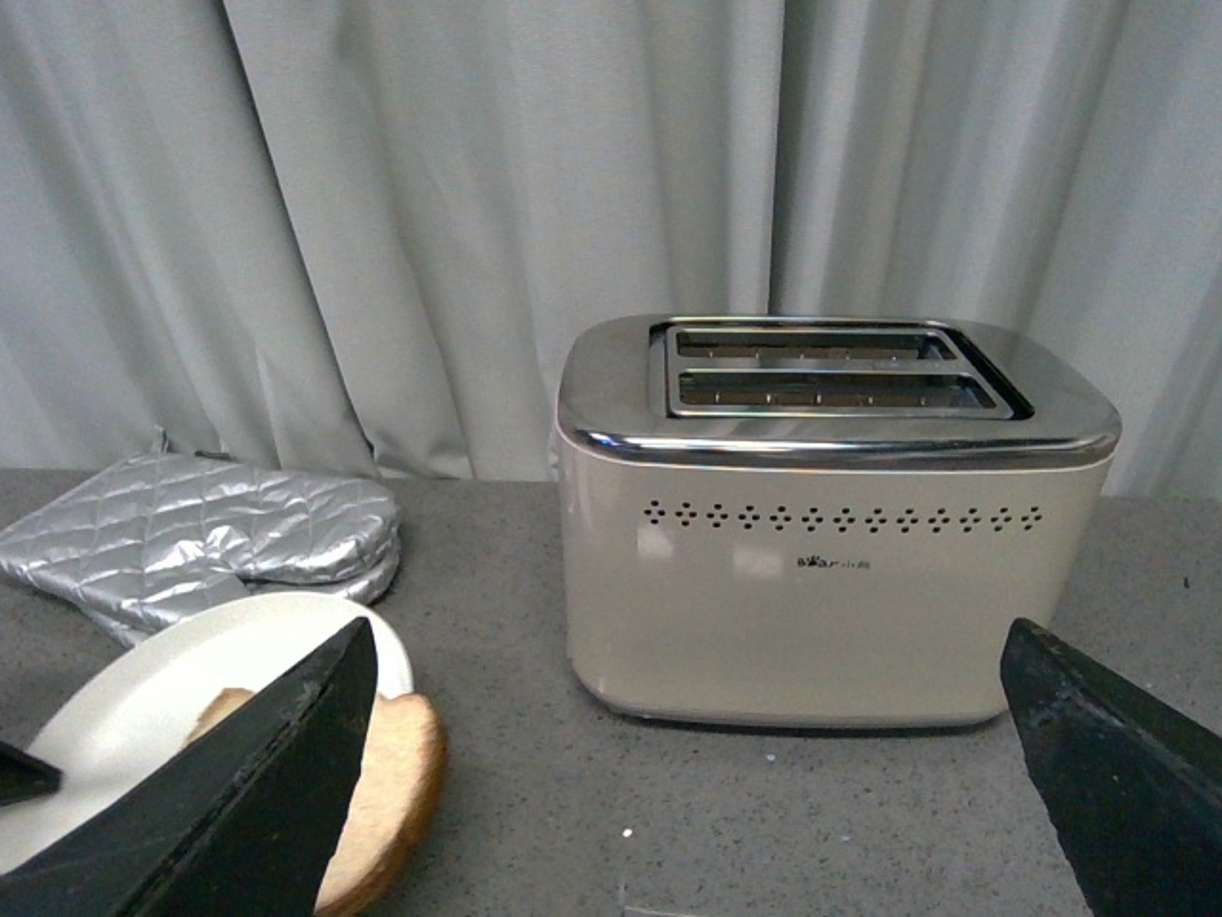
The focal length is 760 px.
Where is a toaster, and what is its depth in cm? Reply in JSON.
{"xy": [816, 511], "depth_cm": 32.0}
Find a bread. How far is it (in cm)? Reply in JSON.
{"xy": [396, 791], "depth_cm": 30.5}
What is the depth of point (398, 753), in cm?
32.0
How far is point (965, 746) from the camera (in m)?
0.398
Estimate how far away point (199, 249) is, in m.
0.539
